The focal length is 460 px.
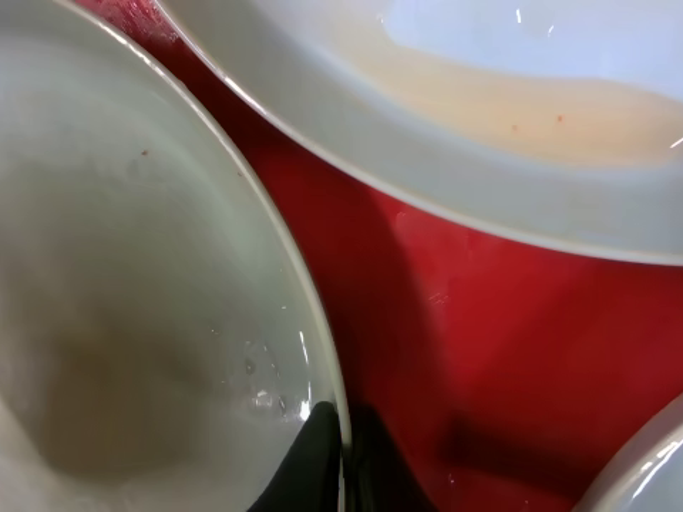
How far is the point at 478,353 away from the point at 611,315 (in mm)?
24

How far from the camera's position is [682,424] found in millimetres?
80

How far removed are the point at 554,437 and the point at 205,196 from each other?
8.4 cm

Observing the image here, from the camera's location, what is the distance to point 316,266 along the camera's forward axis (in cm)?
9.4

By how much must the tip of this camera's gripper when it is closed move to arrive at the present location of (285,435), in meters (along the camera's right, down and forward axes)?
(-0.013, 0.005, 0.006)

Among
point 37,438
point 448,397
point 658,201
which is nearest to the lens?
point 658,201

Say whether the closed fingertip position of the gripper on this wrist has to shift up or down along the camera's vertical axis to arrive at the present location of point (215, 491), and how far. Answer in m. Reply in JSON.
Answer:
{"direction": "down", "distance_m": 0.022}

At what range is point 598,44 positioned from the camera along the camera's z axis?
0.071 metres

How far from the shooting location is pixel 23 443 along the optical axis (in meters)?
0.129

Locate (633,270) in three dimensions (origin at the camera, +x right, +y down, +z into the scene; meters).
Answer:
(0.050, 0.003, 0.078)

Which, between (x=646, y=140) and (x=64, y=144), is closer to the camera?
(x=646, y=140)

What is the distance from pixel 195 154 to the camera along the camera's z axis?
0.093m

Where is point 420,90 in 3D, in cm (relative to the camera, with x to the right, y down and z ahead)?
(1.4, -2.9, 8.0)

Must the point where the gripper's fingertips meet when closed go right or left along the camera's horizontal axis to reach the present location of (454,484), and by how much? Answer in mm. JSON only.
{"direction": "right", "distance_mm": 23}

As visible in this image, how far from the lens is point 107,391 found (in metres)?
0.116

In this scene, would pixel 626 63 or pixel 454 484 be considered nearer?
pixel 626 63

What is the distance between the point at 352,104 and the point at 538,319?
0.051 m

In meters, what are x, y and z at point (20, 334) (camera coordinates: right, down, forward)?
(-0.085, 0.021, 0.122)

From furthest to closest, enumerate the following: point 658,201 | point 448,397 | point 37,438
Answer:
point 37,438 > point 448,397 > point 658,201

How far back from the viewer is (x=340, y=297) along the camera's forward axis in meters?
0.094

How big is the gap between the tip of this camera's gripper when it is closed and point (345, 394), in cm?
0.7

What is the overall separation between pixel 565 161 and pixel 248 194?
0.057m

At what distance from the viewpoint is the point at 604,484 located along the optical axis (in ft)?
0.282

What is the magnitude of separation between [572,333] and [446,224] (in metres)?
0.030

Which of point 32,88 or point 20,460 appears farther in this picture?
point 20,460

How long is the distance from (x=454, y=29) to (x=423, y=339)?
0.185ft

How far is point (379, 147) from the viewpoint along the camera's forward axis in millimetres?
74
